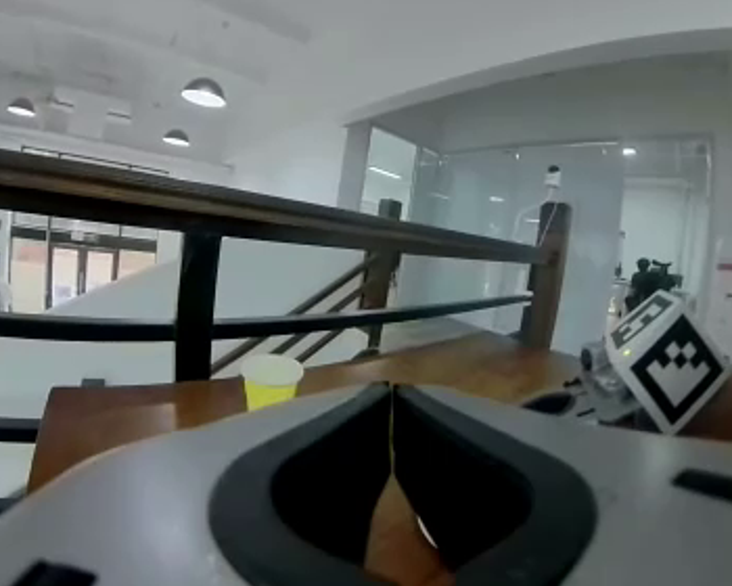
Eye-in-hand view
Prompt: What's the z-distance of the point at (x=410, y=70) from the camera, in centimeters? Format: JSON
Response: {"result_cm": 217.3}

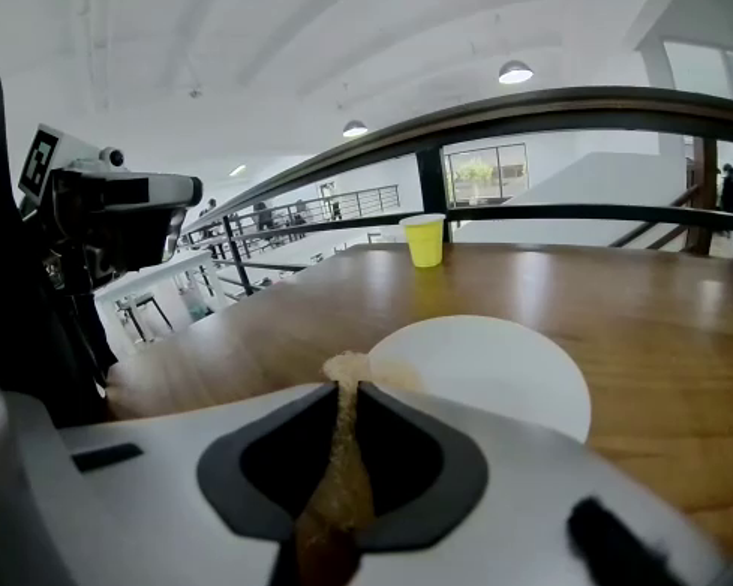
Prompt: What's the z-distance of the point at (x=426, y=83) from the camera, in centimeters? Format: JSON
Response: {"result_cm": 374.8}

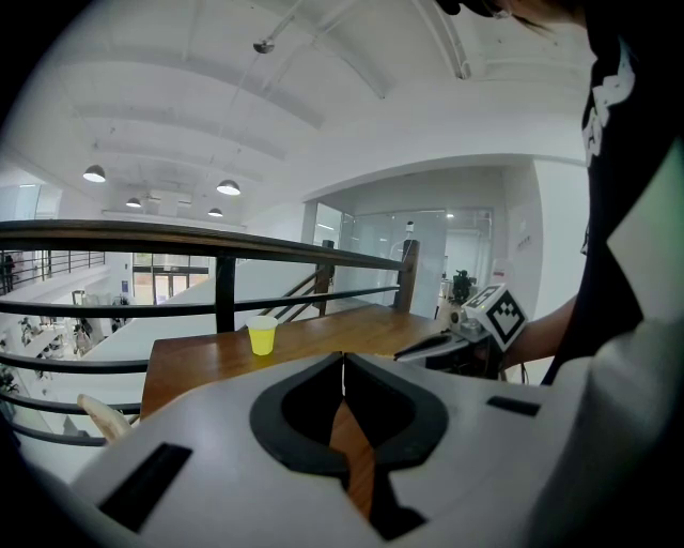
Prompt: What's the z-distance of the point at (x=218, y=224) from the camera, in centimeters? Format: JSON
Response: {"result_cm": 503.3}

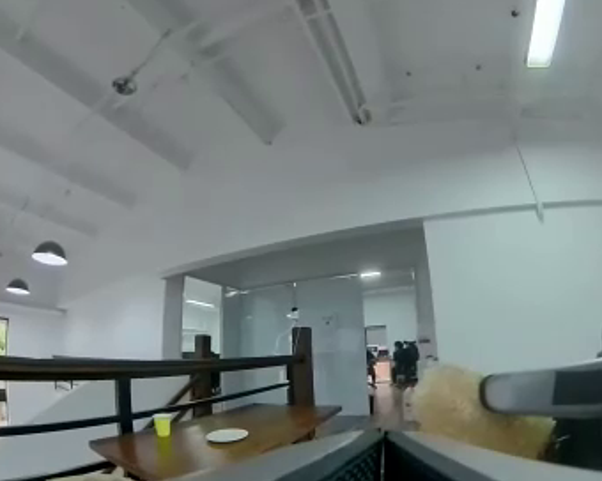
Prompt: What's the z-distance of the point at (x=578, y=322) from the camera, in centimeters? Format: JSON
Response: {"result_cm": 131.7}

